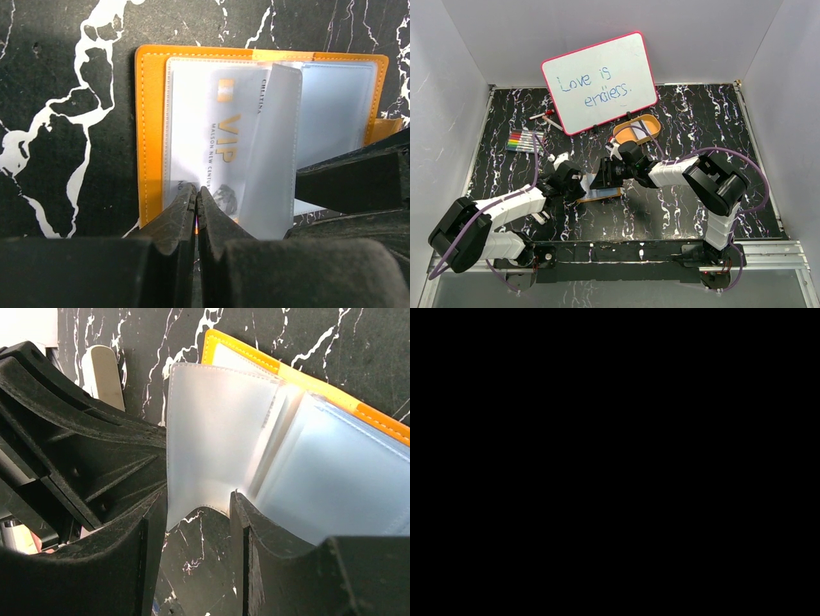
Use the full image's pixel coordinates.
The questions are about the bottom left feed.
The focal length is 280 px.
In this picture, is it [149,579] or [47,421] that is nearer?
[149,579]

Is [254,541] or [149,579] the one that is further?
[149,579]

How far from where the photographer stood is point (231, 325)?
0.164m

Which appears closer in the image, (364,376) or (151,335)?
(364,376)

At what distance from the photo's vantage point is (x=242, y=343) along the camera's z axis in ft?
0.508

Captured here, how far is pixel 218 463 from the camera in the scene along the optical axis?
155mm

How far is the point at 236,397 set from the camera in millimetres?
136

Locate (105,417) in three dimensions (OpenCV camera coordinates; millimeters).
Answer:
(-56, -25, 159)

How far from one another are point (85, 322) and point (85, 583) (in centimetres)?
39.8

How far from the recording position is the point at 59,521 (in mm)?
152

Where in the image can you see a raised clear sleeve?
[215,429]

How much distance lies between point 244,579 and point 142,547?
3.6 centimetres

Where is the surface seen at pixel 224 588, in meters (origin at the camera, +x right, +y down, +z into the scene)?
(0.015, 0.097, 0.212)

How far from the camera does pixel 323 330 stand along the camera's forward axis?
4.75 inches

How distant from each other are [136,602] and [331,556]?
0.234 feet

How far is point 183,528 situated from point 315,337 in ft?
0.596

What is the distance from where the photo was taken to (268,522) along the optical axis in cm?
9.7

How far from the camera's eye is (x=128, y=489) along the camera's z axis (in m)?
0.176
